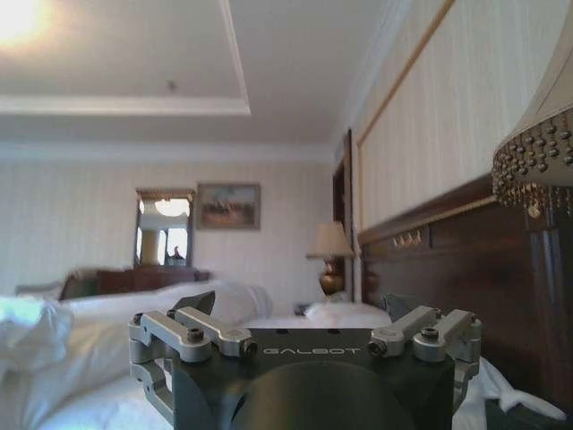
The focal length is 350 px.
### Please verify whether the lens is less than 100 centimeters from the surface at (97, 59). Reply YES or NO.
NO

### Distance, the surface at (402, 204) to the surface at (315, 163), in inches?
106.8 inches

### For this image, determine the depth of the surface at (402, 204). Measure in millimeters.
1862 millimeters

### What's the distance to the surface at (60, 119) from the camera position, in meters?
3.715 meters

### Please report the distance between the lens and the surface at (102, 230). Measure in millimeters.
4344 millimeters

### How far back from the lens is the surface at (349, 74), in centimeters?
287.5 centimeters

